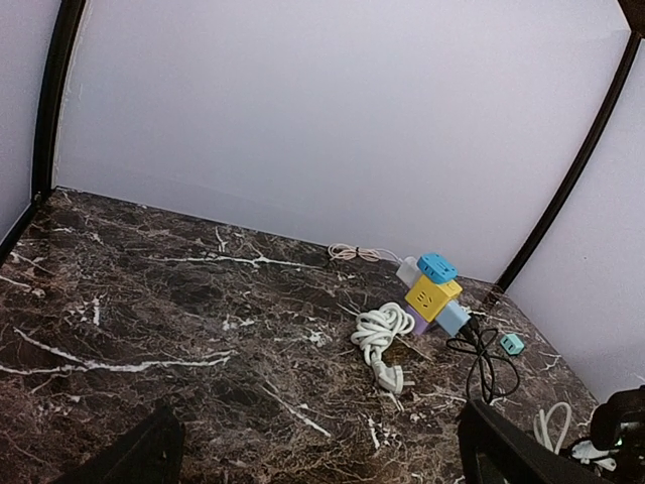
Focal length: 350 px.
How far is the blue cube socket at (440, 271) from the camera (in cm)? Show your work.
Real size: about 5.8 cm
Opposite edges: (422, 255), (450, 280)
Size in the image = sqrt((450 - 422)^2 + (280 - 255)^2) = 38 px
Depth = focal length * real size / size in the image = 350 * 5.8 / 38 = 53.4 cm
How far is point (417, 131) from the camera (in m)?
0.624
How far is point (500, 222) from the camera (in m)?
0.840
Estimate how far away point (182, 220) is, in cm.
52.9
